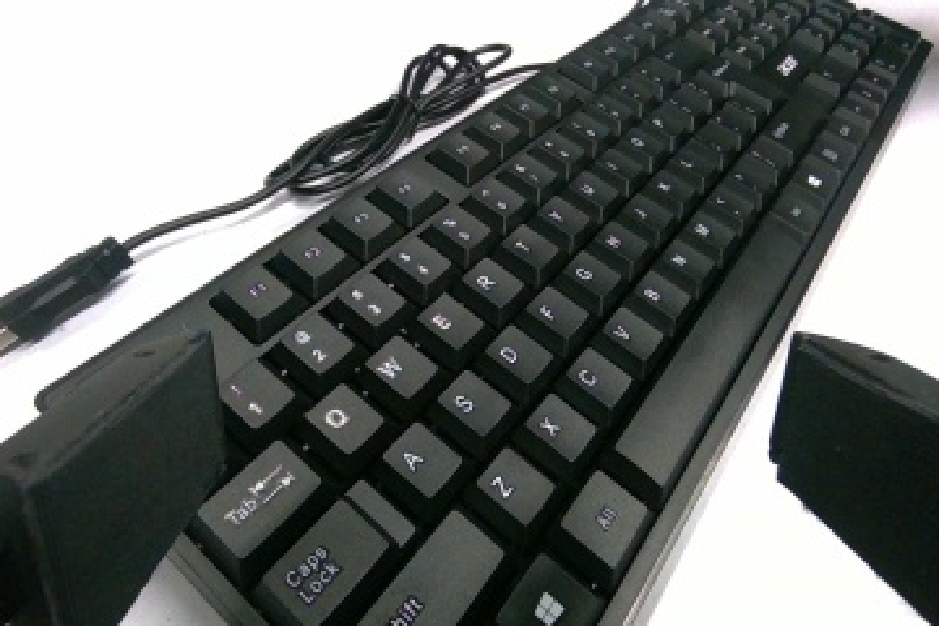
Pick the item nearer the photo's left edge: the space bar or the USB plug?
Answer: the USB plug
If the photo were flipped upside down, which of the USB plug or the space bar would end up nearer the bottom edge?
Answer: the USB plug
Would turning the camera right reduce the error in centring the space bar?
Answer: yes
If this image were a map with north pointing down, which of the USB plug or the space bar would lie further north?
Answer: the space bar
